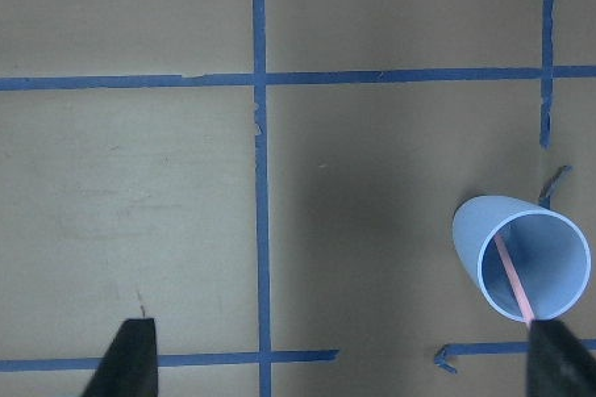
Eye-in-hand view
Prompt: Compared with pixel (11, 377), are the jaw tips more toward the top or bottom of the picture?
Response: top

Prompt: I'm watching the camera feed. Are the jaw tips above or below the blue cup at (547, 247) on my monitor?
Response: below

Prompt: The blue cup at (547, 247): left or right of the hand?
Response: right

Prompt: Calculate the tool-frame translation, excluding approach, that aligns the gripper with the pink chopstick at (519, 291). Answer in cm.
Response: right: 15.1; down: 9.8

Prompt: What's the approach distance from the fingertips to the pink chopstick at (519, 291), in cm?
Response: 26.6

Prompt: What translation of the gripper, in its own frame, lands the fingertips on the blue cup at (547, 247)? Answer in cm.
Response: right: 18.6; down: 7.7; forward: 30.2

